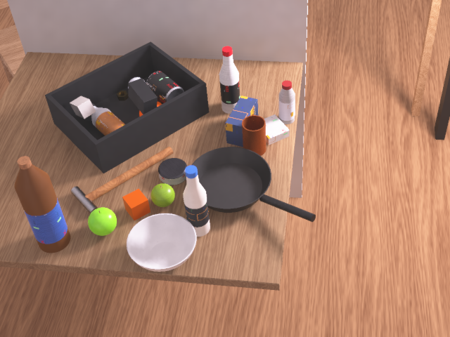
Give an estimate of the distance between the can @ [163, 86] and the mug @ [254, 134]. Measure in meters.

0.34

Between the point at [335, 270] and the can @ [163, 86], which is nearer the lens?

can @ [163, 86]

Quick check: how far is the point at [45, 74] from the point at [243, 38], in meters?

0.70

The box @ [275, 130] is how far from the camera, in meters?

2.09

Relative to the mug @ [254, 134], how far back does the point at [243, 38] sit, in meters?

0.33

